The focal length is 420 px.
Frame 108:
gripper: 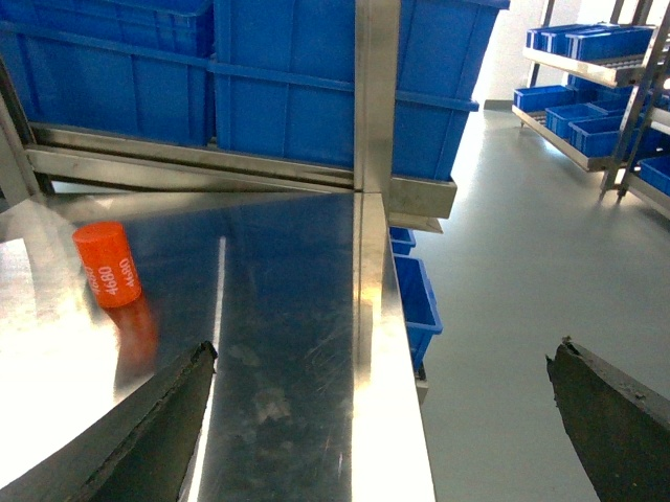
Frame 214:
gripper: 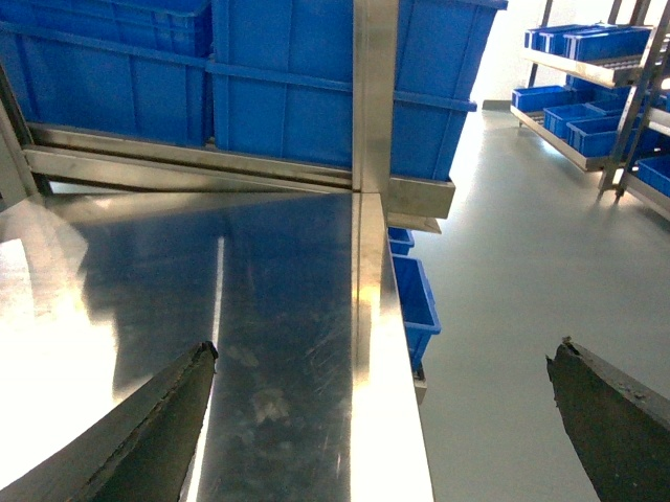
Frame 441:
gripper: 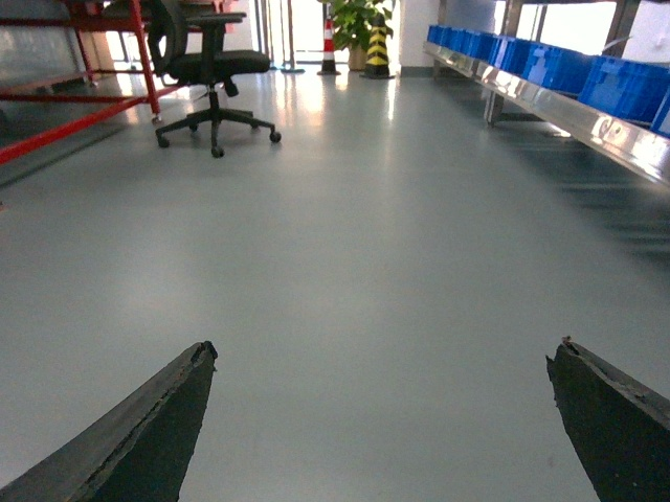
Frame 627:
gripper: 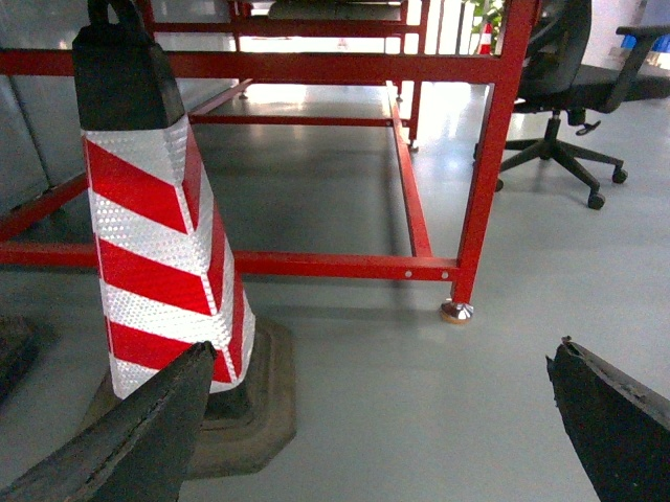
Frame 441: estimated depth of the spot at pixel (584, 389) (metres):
0.086
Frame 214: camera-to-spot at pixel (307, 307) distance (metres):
0.463
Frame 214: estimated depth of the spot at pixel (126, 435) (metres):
0.072
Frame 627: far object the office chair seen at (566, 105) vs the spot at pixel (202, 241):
office chair seen at (566, 105)
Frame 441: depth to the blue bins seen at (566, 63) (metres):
1.580
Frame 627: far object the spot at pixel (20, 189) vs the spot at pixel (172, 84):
spot at pixel (20, 189)
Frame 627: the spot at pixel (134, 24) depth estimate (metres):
0.483
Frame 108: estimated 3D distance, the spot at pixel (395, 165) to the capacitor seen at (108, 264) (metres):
0.542
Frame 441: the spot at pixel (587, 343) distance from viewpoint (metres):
0.944
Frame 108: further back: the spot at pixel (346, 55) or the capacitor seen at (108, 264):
spot at pixel (346, 55)
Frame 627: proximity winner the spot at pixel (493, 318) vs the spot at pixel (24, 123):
spot at pixel (493, 318)
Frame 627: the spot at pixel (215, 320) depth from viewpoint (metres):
0.635
